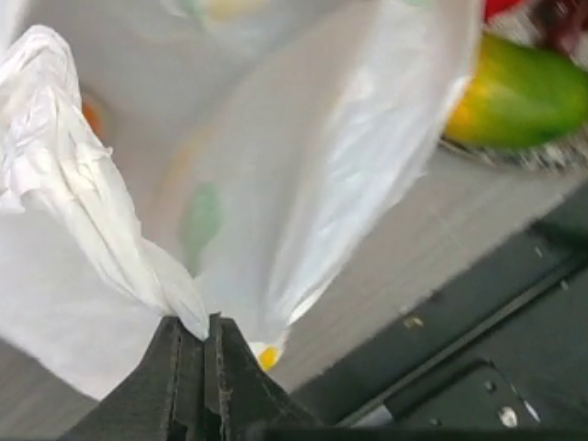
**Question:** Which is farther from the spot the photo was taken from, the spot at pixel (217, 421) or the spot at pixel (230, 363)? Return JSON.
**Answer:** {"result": "spot at pixel (230, 363)"}

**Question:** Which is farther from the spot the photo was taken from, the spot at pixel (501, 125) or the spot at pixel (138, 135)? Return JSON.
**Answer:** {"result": "spot at pixel (138, 135)"}

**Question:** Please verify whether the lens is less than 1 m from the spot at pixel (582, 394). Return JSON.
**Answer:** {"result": true}

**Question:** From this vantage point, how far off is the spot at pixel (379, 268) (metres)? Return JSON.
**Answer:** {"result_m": 0.429}

